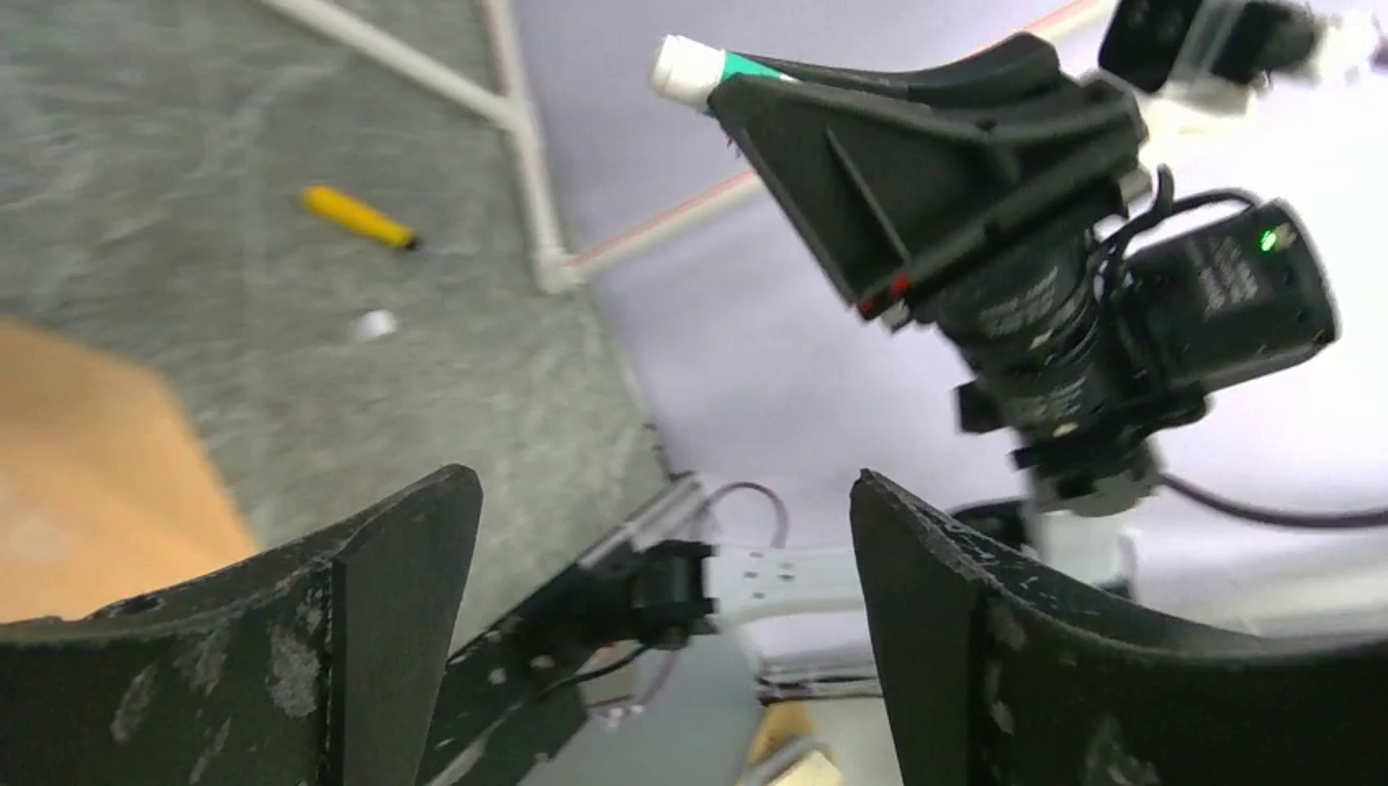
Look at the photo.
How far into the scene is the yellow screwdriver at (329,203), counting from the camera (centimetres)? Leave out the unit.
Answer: 54.7
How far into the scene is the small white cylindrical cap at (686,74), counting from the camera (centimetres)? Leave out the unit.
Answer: 20.3
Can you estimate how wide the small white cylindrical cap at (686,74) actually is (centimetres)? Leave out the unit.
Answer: 1.9
